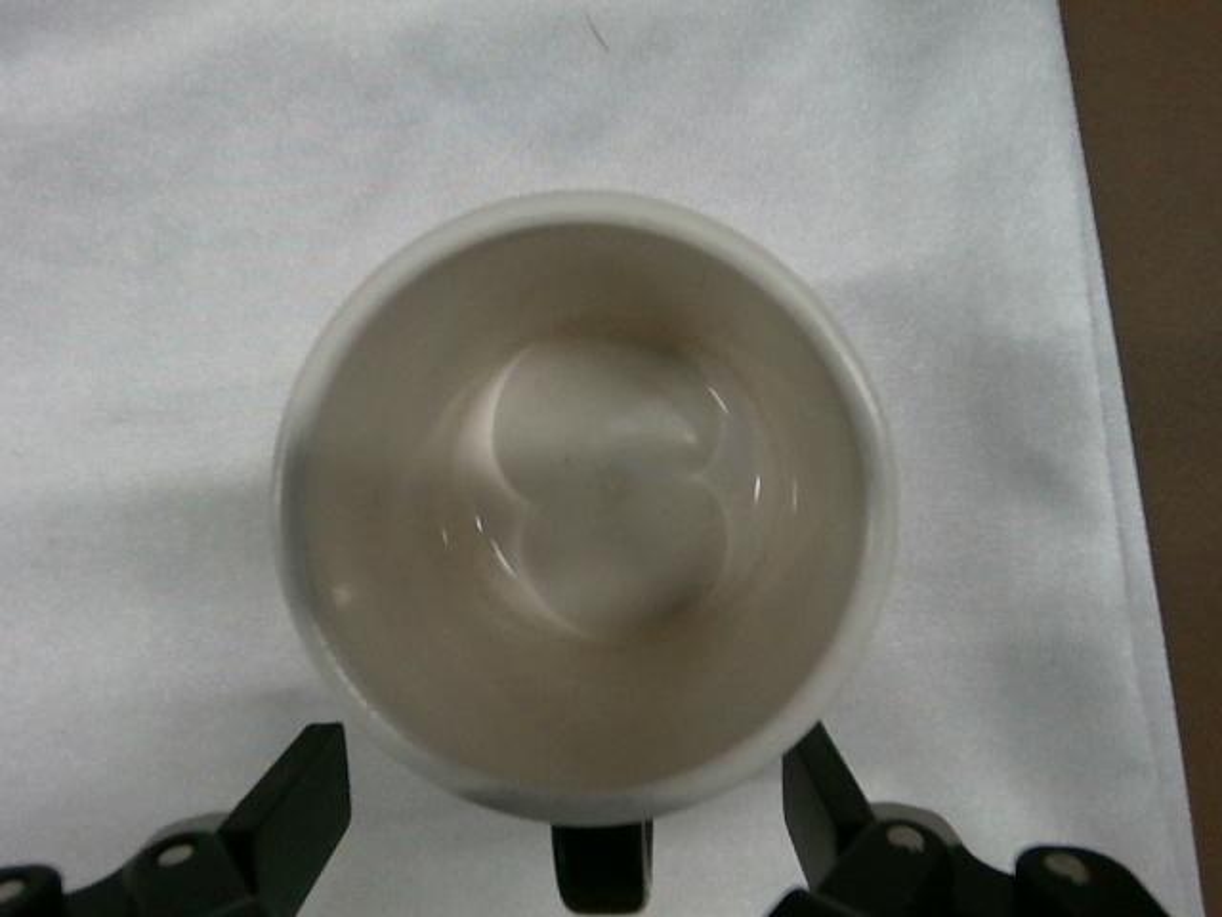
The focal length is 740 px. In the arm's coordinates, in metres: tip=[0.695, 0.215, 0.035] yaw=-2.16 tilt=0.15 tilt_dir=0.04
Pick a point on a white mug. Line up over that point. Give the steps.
White mug: at (587, 472)
Spot straight below the gripper: (583, 688)
Offset right in the picture ≈ 0.002 m
Offset up in the picture ≈ 0.057 m
Picture right, in the arm's axes = (cos(yaw), sin(yaw)) = (cos(-2.16), sin(-2.16)) = (-0.556, -0.831)
Picture up, in the arm's axes = (-sin(yaw), cos(yaw)) = (0.831, -0.556)
Move = offset right · picture right + offset up · picture up = 0.002 · (-0.556, -0.831) + 0.057 · (0.831, -0.556) = (0.046, -0.033) m
Goal = tip + move = (0.695, 0.215) + (0.046, -0.033) = (0.741, 0.182) m
Distance to move = √(0.046² + (-0.033)²) = 0.057 m
Already lined up (within 0.02 m)? 0.057 ≥ 0.02, so no
